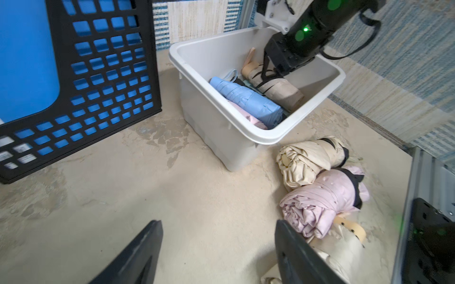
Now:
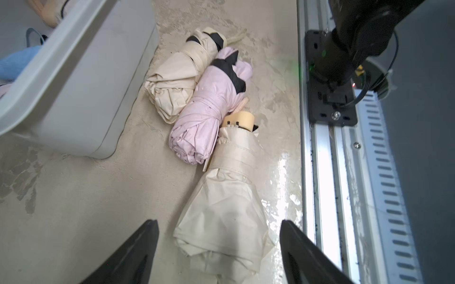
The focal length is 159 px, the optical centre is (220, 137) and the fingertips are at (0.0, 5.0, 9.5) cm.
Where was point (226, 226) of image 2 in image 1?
out of view
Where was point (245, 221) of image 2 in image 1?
out of view
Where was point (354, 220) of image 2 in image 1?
out of view
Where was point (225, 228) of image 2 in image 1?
out of view
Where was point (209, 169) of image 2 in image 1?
[319, 249]
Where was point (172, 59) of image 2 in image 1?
[314, 147]
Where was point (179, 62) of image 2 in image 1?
[319, 152]
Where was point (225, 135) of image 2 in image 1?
[339, 231]
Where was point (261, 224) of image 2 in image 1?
out of view
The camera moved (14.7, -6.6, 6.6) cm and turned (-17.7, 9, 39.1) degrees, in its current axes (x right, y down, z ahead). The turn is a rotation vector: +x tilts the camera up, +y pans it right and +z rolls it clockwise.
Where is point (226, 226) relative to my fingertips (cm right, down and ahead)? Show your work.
Match in image 1: out of view, so can't triangulate
Depth by eye: about 14.9 cm
Right of the camera: about 0.6 cm
Down from the camera: about 7.8 cm
Offset = (right, down, depth) - fingertips = (0.6, 7.8, 14.9) - (0.0, 5.0, 9.5) = (0.6, 2.8, 5.4) cm
If I closed now, would that point be between the fingertips? no
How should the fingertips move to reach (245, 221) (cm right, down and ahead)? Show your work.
Match in image 1: out of view, so can't triangulate
Depth by eye: about 15.5 cm
Right of the camera: about 2.5 cm
Down from the camera: about 7.7 cm
Offset = (right, down, depth) - fingertips = (2.5, 7.7, 15.5) - (0.0, 5.0, 9.5) = (2.5, 2.7, 6.0) cm
If I closed now, would that point be between the fingertips? no
